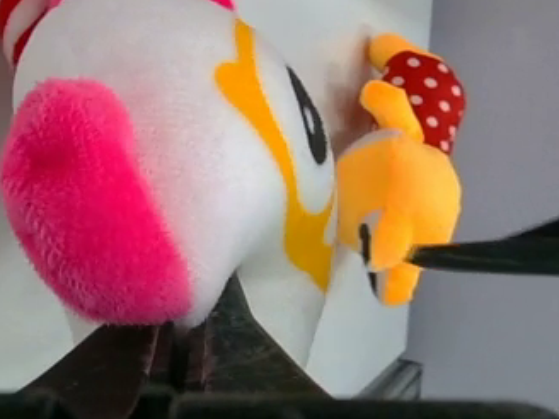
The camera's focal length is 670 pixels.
| lens-to-white-faced stuffed toy at pixel (164, 155) distance | 0.104 m |
